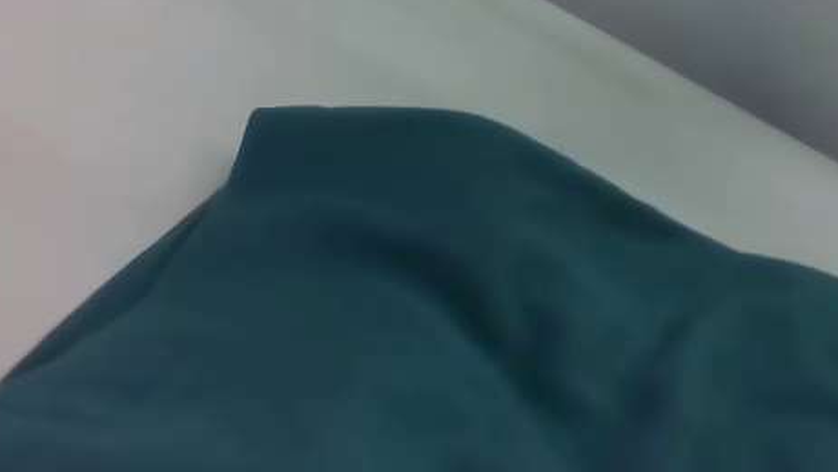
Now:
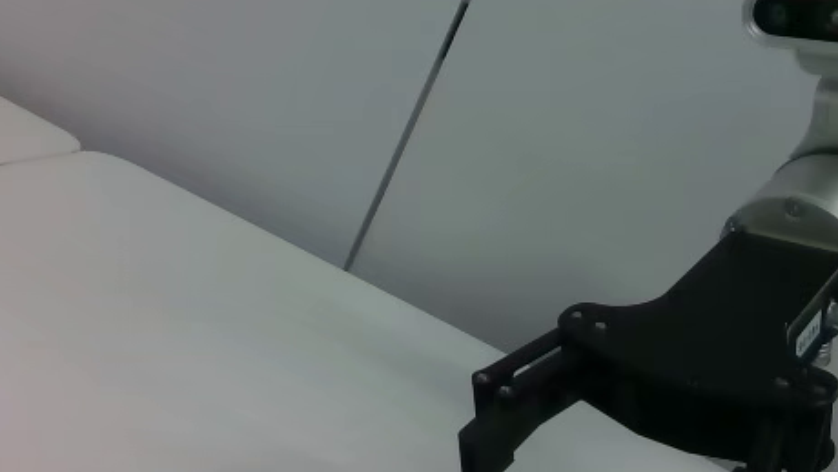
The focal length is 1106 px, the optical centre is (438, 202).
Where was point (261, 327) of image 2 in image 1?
[405, 9]
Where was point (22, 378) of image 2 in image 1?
[157, 18]
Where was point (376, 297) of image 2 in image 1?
[526, 0]
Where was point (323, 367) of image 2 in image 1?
[470, 53]
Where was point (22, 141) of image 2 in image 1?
out of view
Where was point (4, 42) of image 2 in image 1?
out of view
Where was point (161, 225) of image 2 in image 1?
out of view
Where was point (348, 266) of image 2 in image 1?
out of view
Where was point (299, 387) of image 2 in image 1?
[446, 67]
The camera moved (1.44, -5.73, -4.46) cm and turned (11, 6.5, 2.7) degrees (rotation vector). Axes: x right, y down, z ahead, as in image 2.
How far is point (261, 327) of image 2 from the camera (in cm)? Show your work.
Same point in image 1: (405, 9)
Lens distortion: small
Corrected for the turn = (405, 9) rotated by (-11, -6.5, -2.7) degrees = (275, 227)
Parallax in y = 227 - 327 = -100 px
Pixels from centre = 227 - 202 = 25 px
Depth = (focal length * move down - pixels from centre * move ahead) / parallax = (1106 * (-5.73) - 25 * (-4.46)) / (-100) = (-6337.38 - (-111.5)) / (-100) = -6225.88 / (-100) = 62.3 cm
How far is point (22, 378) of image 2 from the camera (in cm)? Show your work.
Same point in image 1: (157, 18)
Lens distortion: small
Corrected for the turn = (157, 18) rotated by (-11, -6.5, -2.7) degrees = (19, 246)
Parallax in y = 246 - 378 = -132 px
Pixels from centre = 246 - 202 = 44 px
Depth = (focal length * move down - pixels from centre * move ahead) / parallax = (1106 * (-5.73) - 44 * (-4.46)) / (-132) = (-6337.38 - (-196.24)) / (-132) = -6141.14 / (-132) = 46.5 cm
